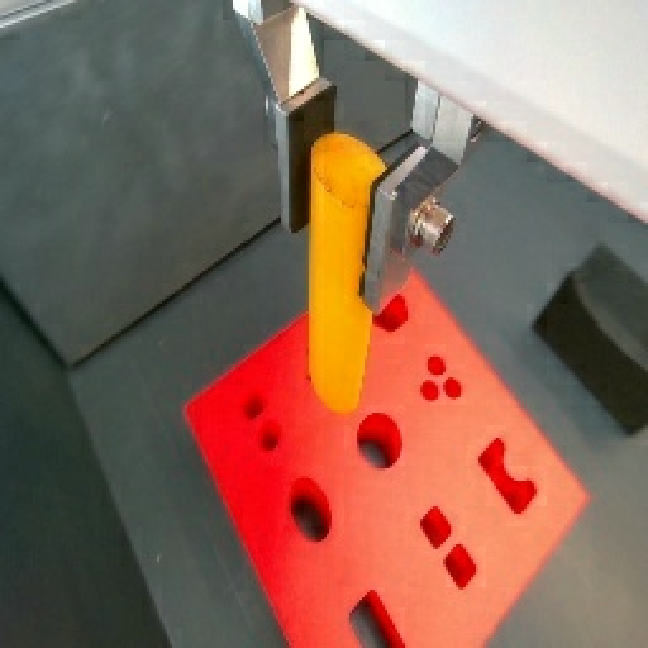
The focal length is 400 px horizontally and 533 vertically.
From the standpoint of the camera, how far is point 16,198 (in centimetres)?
33.6

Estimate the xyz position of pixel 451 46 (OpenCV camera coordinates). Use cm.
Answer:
(2.5, -3.8, 7.2)

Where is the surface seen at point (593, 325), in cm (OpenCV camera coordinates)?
(26.0, -0.1, 36.8)

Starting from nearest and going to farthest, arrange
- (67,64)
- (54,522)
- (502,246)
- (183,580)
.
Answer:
(54,522) < (183,580) < (67,64) < (502,246)

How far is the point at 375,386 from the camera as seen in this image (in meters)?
0.333

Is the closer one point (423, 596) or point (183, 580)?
point (423, 596)

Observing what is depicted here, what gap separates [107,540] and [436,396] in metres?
0.275

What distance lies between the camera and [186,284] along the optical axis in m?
0.418

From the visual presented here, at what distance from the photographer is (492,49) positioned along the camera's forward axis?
67mm

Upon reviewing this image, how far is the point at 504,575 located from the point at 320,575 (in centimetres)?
13.1

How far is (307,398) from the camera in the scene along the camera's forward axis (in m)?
0.326

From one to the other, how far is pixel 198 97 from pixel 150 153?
6.5 cm

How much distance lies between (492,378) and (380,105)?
0.979 ft

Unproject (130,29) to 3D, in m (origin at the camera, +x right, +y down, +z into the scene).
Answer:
(-0.170, -0.204, 0.359)

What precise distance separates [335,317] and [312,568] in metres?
0.170

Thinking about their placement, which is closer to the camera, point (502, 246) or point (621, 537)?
point (621, 537)

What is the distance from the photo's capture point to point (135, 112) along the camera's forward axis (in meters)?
0.371

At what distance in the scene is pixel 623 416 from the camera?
1.237ft

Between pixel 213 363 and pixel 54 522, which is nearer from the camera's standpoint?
pixel 54 522

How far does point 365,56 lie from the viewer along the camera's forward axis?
47.0 cm

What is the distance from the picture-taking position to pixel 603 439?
378 mm

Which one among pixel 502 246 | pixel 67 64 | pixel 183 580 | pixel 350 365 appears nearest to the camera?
pixel 350 365

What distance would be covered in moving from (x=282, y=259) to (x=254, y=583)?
247mm
